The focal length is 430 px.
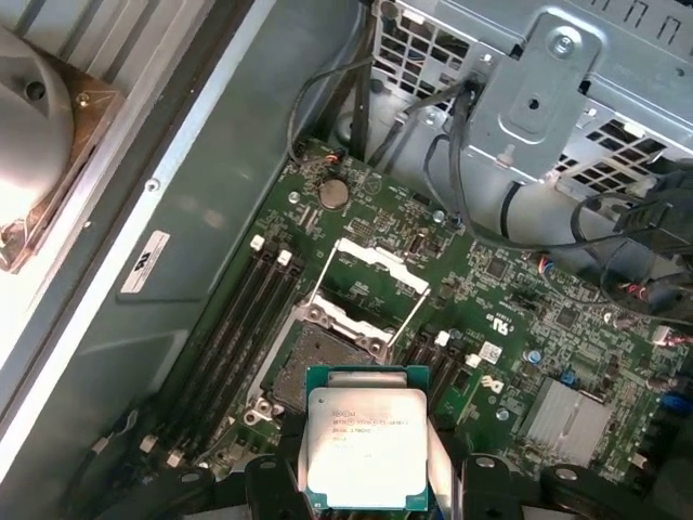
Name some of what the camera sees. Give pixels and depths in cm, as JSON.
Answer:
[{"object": "green circuit board", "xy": [510, 314], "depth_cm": 29.2}, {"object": "cpu cover", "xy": [380, 262], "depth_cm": 29.5}]

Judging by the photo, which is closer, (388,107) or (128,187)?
(128,187)

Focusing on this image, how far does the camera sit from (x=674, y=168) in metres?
0.24

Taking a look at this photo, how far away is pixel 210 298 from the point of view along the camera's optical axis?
296mm

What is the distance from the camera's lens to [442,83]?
0.905 feet

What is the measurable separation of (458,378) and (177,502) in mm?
213

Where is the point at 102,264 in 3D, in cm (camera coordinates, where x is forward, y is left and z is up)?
(14.6, 8.3, 0.0)

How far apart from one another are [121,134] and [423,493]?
1.050 ft

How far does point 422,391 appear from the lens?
0.519 ft

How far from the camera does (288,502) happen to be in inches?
3.66

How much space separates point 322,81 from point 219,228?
0.12m

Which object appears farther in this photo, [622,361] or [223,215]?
[622,361]

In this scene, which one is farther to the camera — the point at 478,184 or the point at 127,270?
the point at 478,184

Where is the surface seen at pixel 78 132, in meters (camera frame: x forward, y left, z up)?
(0.317, 0.198, 0.099)

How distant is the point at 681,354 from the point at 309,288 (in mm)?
258

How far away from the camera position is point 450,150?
0.768 ft

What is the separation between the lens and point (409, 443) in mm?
153

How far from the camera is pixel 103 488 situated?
0.28 metres
